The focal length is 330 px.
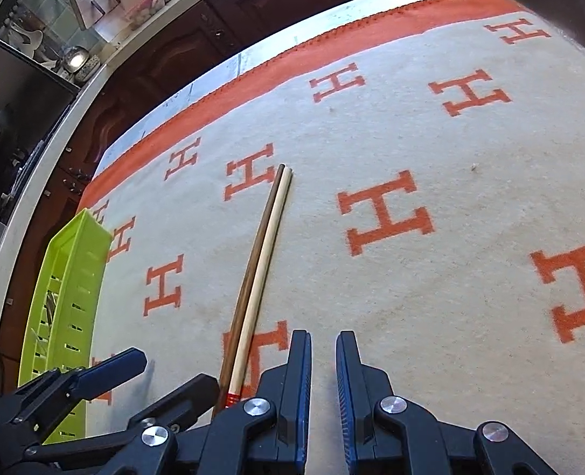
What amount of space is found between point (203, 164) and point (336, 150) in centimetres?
14.0

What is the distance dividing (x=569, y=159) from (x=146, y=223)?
0.347 m

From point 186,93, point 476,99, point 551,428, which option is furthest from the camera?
point 186,93

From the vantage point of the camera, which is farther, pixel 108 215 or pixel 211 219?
pixel 108 215

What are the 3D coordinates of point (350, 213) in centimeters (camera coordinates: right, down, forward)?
(3.3, -1.4, 18.8)

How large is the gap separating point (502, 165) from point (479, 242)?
51 millimetres

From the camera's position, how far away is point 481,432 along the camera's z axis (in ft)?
0.192

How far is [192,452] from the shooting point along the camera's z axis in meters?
0.064

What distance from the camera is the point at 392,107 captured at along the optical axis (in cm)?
21.4

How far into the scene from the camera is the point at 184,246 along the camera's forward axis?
255 millimetres

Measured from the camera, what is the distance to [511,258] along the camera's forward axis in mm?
129

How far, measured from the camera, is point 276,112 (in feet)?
0.927

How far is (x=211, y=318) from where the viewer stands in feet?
0.667

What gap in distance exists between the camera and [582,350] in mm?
92

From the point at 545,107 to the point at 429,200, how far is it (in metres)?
0.109

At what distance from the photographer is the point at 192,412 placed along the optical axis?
0.135m

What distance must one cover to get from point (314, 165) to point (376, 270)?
9.3 centimetres

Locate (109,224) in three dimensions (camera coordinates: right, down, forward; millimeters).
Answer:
(-226, -19, 364)

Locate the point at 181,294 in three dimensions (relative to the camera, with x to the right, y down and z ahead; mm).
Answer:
(-81, 41, 229)

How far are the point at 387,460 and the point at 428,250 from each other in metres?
0.113

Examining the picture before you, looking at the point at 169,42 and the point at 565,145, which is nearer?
the point at 565,145

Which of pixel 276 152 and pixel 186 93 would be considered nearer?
pixel 276 152

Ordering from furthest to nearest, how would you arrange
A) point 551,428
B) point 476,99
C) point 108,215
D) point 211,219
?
point 108,215 → point 211,219 → point 476,99 → point 551,428
